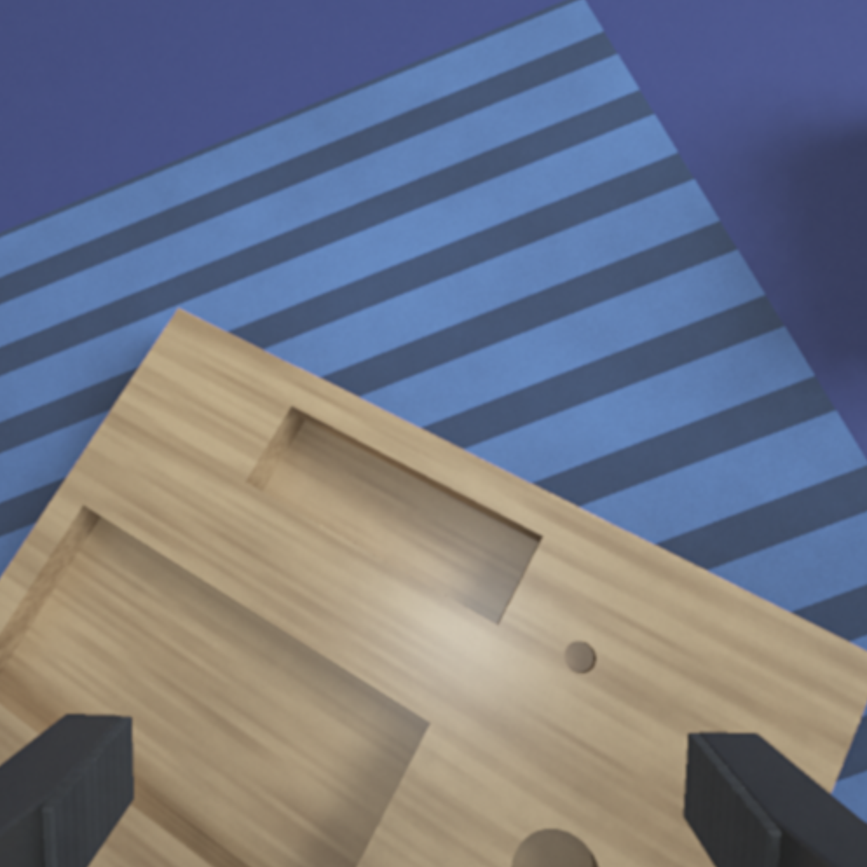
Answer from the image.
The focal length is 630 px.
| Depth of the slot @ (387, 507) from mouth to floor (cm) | 1.3 |
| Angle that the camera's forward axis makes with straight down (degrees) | 17 |
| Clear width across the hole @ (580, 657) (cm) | 0.7 |
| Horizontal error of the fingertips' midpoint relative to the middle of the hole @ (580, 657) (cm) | 3.4 |
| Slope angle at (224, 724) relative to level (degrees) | 0 |
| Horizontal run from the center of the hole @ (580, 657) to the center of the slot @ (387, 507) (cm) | 5.4 |
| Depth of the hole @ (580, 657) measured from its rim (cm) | 0.4 |
